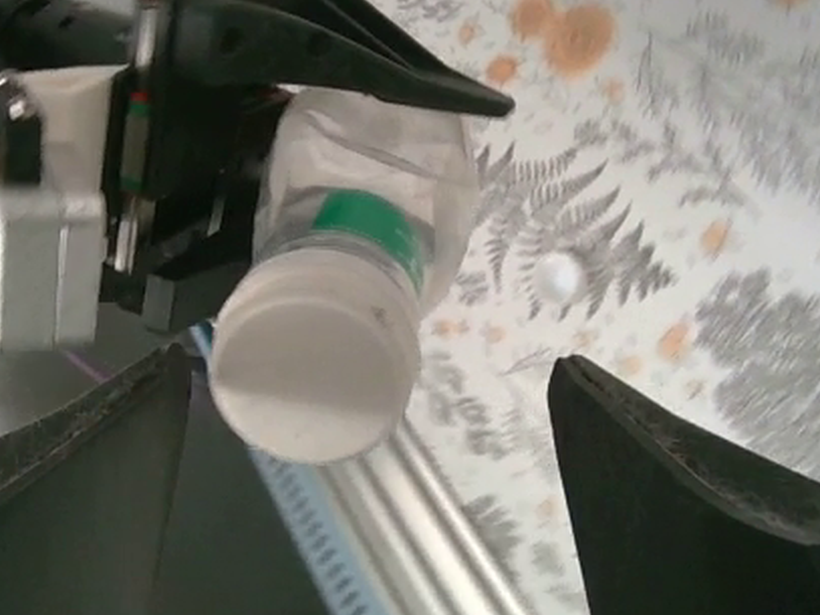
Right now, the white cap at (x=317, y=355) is 10 mm from the gripper tips.
